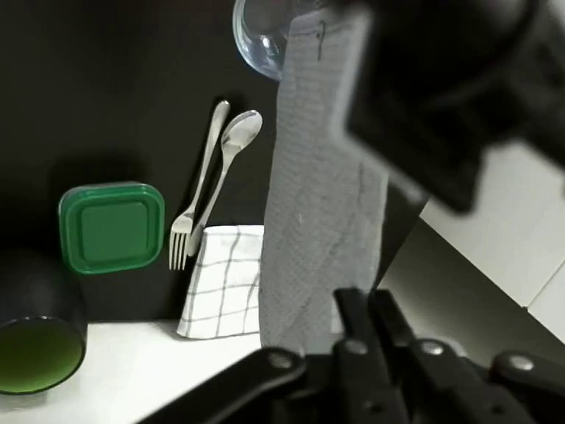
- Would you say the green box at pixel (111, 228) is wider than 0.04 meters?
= Yes.
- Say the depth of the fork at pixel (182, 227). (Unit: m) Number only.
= 0.547
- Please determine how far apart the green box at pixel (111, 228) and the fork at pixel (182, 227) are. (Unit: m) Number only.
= 0.087
